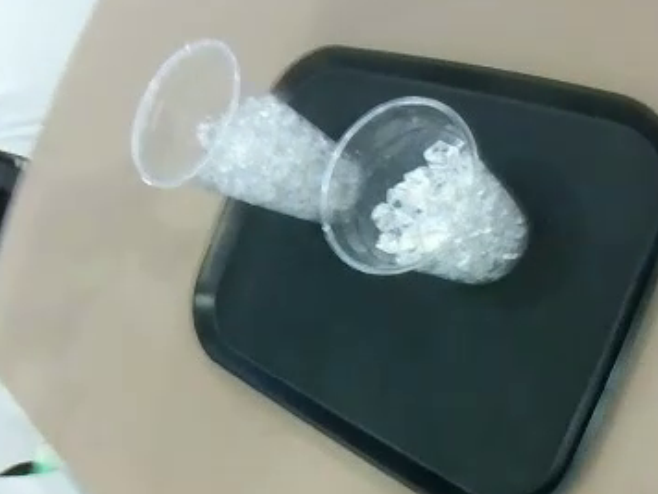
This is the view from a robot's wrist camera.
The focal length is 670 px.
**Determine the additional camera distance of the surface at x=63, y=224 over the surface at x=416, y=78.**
38.7 centimeters

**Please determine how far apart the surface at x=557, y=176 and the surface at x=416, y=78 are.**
14.4 centimeters

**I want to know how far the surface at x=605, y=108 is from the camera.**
37.5 centimeters

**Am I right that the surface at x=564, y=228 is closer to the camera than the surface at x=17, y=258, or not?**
Yep

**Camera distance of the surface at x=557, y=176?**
38.9 centimeters

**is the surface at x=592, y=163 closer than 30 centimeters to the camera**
Nope

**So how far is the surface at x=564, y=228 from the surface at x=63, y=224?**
70.0 centimeters

